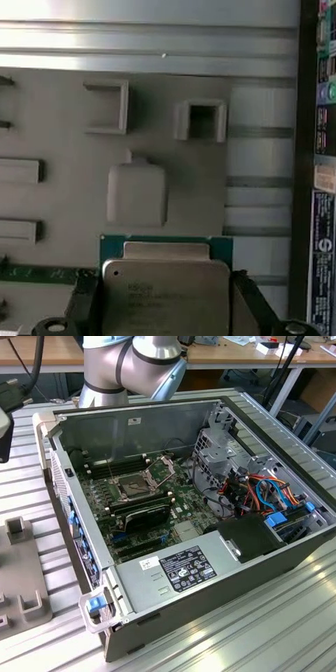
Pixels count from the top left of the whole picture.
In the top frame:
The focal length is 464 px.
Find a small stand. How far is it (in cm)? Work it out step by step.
Location: (137, 191)
Edge pixels: (108, 189), (166, 192)
Size in pixels = √((166 - 108)² + (192 - 189)²) = 58 px
Actual size ≈ 2.8 cm
Distance from the camera = focal length × actual size / size in pixels = 464 × 2.8 / 58 = 22.4 cm
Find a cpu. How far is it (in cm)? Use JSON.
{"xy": [165, 315], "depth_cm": 15.1}
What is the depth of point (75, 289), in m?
0.142
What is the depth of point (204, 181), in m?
0.363
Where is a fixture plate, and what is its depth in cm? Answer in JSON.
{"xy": [48, 153], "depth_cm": 35.9}
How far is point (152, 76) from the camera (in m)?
0.361
